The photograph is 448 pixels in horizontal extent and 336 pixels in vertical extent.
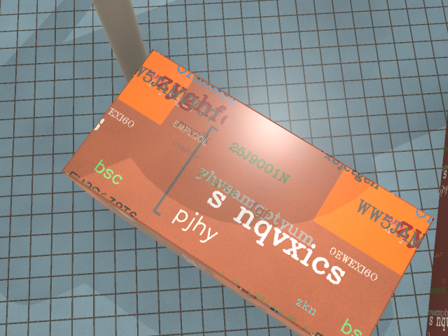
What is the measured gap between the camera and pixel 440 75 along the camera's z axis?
0.292 metres

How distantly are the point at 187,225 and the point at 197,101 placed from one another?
0.051m

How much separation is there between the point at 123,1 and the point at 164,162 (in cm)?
6.4

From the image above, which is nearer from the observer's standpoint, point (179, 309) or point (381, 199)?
point (381, 199)

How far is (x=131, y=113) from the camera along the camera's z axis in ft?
0.684

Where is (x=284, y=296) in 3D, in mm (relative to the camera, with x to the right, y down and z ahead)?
(23, 48, 191)

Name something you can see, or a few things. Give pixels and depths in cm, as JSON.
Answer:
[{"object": "box", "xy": [249, 202], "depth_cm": 20.0}]

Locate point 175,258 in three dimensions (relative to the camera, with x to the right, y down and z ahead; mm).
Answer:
(-25, 47, 265)

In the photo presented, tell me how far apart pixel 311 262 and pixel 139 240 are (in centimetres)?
10.6

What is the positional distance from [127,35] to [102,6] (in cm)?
2.4

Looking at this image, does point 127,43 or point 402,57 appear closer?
point 127,43

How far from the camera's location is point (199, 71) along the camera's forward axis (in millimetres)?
292

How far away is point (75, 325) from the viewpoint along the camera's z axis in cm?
25.6

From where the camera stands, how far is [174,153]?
0.671 ft

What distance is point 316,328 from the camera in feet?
0.616

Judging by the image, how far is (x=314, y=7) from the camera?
303mm

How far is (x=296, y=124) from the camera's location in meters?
0.284

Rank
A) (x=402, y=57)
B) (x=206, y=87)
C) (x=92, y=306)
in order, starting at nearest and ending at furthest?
(x=206, y=87), (x=92, y=306), (x=402, y=57)
